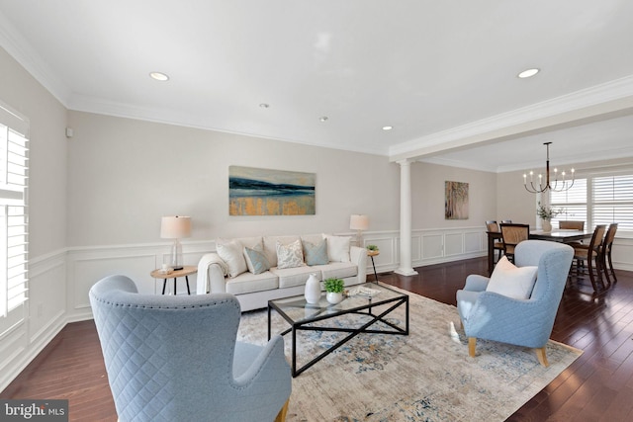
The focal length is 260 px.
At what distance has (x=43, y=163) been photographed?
2.50 m

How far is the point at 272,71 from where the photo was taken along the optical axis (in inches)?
99.0

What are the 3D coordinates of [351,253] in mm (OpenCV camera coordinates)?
(556, 673, 4188)

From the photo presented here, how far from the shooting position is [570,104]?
2996 millimetres

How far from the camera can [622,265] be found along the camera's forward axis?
5.56 m

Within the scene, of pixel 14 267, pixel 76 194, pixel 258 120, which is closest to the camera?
pixel 14 267

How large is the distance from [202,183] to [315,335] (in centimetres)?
253

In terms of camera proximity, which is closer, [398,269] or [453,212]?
[398,269]

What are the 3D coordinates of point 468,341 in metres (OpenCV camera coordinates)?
(1.42, 1.22, 2.47)

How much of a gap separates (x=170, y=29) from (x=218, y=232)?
255 centimetres

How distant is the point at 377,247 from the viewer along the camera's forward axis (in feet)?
16.8

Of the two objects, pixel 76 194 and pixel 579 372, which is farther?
pixel 76 194

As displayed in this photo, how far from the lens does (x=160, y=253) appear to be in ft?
11.4

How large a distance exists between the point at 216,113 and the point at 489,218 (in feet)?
24.6

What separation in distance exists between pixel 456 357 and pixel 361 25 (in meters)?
2.78

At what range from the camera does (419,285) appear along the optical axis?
14.8 ft

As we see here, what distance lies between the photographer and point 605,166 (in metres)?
5.62

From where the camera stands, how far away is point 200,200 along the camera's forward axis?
3.72m

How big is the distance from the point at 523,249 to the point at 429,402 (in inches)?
70.4

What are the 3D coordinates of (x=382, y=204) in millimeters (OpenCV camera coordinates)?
(1349, -142, 5422)

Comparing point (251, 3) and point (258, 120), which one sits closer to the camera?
point (251, 3)

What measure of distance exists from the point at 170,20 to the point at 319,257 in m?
3.09

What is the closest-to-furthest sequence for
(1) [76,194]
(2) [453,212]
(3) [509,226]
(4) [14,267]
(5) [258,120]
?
(4) [14,267] < (1) [76,194] < (5) [258,120] < (3) [509,226] < (2) [453,212]
